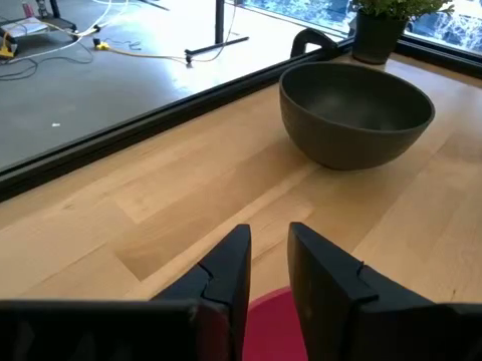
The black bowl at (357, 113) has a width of 142 millimetres.
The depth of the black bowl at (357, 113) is 388 millimetres.
